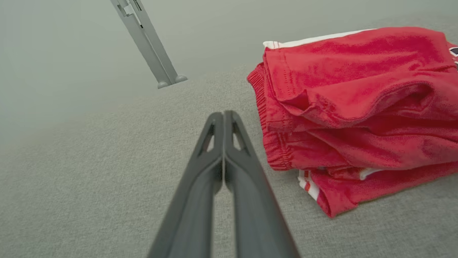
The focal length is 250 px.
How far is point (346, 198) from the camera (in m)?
0.181
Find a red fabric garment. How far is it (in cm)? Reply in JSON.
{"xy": [370, 104], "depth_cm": 15.4}
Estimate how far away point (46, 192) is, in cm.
32.4
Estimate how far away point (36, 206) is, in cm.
31.1
